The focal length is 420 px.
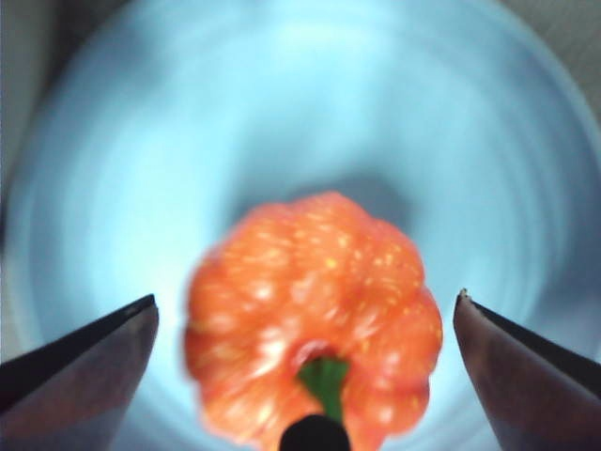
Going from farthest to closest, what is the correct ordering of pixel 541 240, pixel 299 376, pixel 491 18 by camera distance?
pixel 541 240 → pixel 491 18 → pixel 299 376

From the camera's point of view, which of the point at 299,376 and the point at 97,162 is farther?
the point at 97,162

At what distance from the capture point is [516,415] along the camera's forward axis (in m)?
0.10

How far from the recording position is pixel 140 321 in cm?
11.4

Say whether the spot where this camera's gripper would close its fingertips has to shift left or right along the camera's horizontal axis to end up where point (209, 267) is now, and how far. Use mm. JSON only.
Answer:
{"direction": "left", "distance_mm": 27}

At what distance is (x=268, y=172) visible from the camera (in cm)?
16.4

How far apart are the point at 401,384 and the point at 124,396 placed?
0.07m

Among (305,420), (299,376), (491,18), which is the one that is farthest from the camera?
(491,18)

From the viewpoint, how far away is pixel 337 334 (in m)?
0.11

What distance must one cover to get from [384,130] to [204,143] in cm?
6.9

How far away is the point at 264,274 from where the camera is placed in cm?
11.1

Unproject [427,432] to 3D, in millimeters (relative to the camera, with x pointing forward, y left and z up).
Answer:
(165, -46, -81)

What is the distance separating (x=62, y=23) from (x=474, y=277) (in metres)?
0.18

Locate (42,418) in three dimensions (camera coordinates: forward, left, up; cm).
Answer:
(8.0, 5.0, -3.7)

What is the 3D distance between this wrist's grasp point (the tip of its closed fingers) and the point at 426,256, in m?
0.06

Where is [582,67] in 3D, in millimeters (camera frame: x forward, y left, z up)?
(157, -102, 58)

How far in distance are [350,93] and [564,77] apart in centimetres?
8.0

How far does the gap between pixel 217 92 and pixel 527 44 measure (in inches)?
4.18

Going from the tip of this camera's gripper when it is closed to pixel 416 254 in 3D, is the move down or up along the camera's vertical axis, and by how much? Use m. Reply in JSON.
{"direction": "up", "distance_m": 0.018}

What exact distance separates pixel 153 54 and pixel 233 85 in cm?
2.9

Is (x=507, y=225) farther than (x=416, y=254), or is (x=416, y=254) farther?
(x=507, y=225)

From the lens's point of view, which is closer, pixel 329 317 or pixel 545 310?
pixel 329 317

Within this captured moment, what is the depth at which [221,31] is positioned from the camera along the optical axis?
148 millimetres

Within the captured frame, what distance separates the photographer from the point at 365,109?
0.521 ft

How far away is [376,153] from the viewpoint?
0.528 ft

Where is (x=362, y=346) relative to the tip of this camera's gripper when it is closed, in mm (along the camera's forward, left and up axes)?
(-22, -15, -6)

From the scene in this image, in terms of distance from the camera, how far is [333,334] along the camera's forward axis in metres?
0.11
